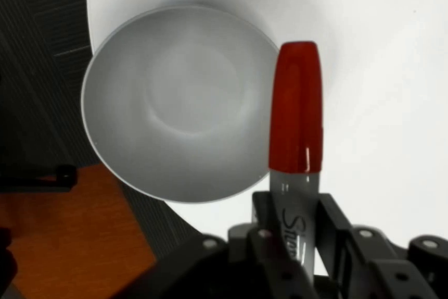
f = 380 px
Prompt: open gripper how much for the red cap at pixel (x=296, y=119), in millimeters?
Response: about 20 mm

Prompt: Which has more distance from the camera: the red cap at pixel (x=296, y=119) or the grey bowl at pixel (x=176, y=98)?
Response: the grey bowl

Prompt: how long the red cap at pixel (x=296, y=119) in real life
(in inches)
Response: about 2.0 in

